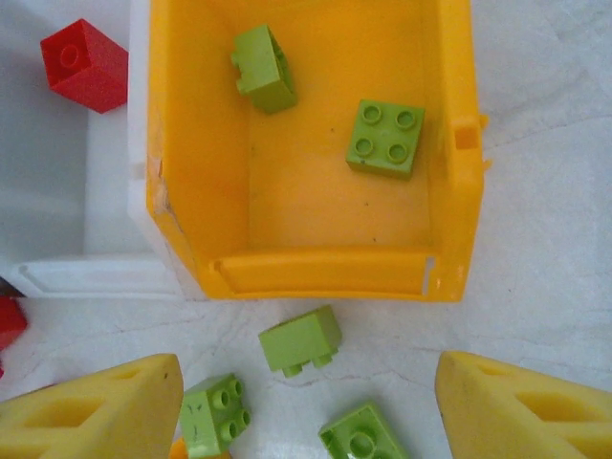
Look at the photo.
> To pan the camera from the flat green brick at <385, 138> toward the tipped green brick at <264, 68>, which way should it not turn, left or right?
right
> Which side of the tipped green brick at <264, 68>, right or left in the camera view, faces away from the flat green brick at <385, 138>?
left
